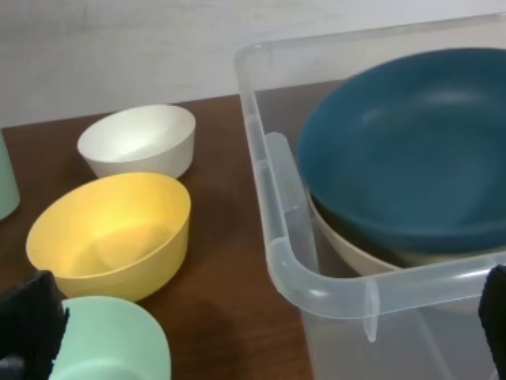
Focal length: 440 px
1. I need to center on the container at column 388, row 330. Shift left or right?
right
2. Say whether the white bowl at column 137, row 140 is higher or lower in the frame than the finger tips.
higher
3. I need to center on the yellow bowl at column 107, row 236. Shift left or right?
left
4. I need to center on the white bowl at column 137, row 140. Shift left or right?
left
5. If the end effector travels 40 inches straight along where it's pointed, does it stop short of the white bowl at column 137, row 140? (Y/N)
N
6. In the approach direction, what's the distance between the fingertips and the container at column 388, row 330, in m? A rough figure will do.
0.12
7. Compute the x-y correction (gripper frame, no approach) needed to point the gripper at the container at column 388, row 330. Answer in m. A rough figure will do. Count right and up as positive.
0.07, -0.16
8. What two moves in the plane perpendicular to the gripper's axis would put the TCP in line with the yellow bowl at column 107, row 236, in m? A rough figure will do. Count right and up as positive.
-0.14, -0.17
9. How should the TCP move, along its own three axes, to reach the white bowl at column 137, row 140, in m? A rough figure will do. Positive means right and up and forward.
-0.16, -0.15, 0.37
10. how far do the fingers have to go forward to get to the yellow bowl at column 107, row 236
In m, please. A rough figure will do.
0.23
